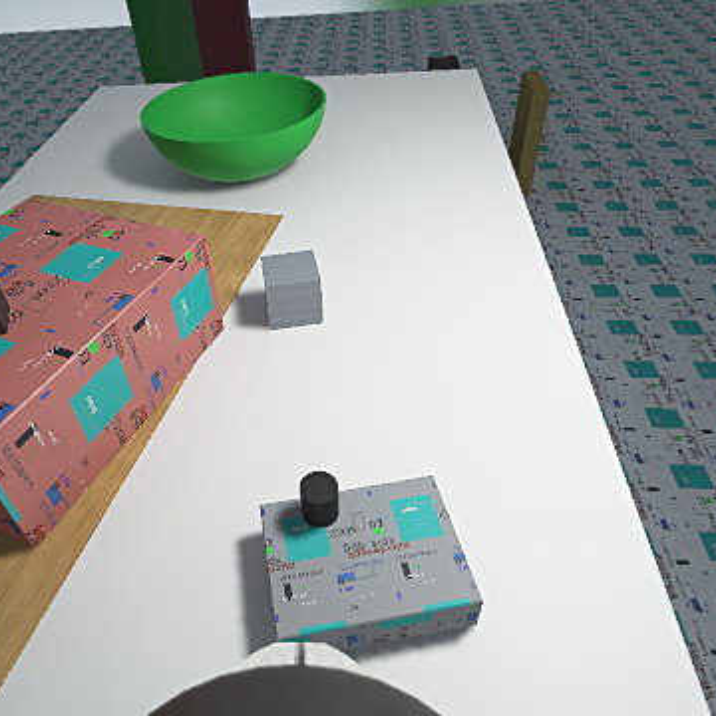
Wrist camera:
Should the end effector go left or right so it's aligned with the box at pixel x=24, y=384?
Left
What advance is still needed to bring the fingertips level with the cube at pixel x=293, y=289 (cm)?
26.9 cm
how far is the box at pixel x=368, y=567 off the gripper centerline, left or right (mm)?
Right 30 mm
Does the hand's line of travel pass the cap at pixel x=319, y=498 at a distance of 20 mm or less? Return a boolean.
True
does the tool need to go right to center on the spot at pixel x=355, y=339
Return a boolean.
True
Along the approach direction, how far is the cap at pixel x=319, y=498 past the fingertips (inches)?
5.0 in
